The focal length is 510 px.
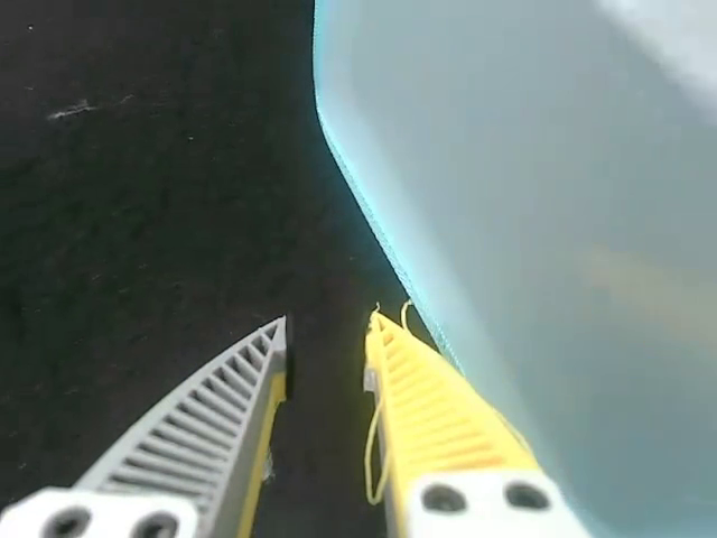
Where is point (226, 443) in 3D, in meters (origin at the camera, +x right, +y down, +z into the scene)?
(-0.021, 0.032, 0.090)

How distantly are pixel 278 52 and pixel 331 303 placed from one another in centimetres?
15.1

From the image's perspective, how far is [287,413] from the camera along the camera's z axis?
0.173 meters

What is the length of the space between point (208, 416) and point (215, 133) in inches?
6.97

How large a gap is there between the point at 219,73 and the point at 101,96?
2.42 inches

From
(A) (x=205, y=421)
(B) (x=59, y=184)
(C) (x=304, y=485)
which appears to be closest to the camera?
(A) (x=205, y=421)

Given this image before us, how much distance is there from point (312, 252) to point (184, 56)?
0.147 m

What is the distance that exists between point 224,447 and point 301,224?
0.435 feet

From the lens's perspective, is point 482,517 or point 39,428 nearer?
point 482,517

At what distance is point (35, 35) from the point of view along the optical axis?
0.297 metres

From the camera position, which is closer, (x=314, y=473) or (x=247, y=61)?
(x=314, y=473)

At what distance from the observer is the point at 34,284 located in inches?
8.22

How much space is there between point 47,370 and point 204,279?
0.212 ft

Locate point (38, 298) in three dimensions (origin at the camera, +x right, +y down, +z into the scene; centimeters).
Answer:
(-12.3, 1.5, 20.5)

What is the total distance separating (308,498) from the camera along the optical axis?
159 millimetres

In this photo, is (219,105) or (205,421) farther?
(219,105)

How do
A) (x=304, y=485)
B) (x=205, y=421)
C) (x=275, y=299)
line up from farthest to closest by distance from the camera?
(x=275, y=299), (x=304, y=485), (x=205, y=421)

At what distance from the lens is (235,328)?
191 millimetres

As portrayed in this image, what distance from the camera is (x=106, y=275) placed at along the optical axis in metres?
0.208

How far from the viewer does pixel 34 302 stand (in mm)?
204

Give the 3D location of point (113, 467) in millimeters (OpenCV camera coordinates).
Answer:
(-37, 33, 82)

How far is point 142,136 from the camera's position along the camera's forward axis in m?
0.247

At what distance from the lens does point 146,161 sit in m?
0.238
